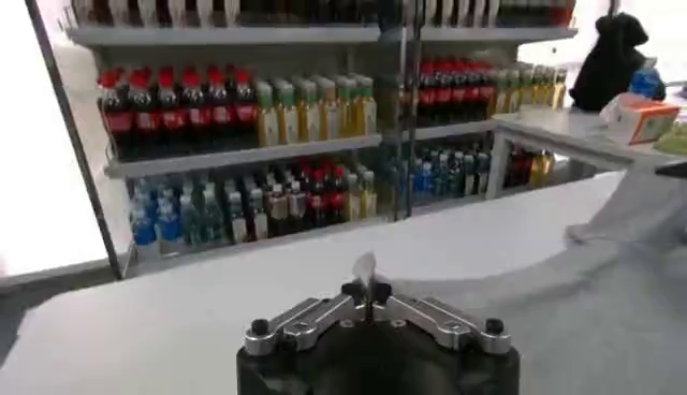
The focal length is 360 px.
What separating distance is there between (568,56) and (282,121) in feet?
4.644

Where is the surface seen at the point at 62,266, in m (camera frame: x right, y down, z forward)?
(-1.284, 0.295, 1.600)

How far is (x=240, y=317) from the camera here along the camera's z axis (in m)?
0.350

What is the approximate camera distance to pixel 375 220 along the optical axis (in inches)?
53.96

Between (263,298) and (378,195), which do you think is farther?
(378,195)

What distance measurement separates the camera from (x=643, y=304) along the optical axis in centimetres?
35.0

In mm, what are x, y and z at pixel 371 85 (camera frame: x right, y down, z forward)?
(96, -407, 1236)

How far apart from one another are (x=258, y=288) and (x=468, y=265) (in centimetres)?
24.8

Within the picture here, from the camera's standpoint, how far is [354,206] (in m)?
1.351

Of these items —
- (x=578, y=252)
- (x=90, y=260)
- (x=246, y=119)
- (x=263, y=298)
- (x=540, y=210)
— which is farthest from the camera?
(x=90, y=260)

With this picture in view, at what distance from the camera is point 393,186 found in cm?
132.4

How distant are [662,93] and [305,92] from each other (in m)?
1.118

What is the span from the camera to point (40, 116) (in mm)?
1371

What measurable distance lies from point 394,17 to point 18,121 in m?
1.455

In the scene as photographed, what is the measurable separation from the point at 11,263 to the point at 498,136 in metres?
2.076

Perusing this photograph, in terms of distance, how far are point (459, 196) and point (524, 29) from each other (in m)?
0.711

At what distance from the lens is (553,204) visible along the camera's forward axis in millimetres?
578

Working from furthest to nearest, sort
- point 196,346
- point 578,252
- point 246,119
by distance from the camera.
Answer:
point 246,119
point 578,252
point 196,346

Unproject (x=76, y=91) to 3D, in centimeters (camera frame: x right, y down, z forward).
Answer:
(-89.0, -36.6, 116.7)

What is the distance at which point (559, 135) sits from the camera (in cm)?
104.7

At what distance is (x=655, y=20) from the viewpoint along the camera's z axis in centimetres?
207.7

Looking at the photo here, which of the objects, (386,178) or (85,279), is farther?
(85,279)

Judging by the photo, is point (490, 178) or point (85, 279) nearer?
point (490, 178)
